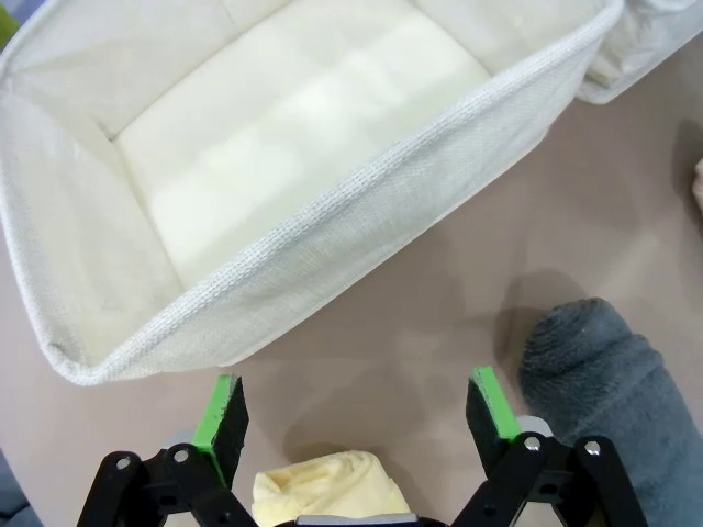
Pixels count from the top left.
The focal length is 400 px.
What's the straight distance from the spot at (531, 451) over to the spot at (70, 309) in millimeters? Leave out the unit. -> 179
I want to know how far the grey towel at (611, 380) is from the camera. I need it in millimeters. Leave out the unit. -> 159
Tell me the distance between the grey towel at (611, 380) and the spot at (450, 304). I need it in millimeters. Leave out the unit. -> 108
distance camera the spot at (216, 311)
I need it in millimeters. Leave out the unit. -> 127
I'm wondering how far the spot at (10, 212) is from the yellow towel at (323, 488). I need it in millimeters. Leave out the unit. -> 218
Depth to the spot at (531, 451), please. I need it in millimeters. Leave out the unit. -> 85
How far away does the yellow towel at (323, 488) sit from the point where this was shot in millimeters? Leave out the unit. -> 204
